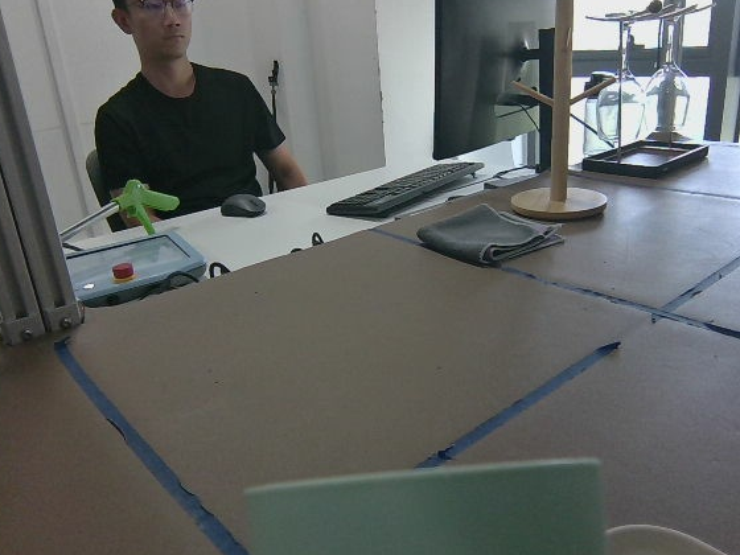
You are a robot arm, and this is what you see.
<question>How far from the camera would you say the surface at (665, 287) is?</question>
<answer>~0.569 metres</answer>
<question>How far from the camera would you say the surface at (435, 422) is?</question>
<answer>~0.402 metres</answer>
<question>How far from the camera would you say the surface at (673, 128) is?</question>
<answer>~1.090 metres</answer>
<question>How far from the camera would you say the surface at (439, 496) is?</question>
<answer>~0.175 metres</answer>
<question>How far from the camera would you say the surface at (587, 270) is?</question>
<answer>~0.624 metres</answer>
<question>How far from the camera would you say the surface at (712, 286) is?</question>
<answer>~0.564 metres</answer>
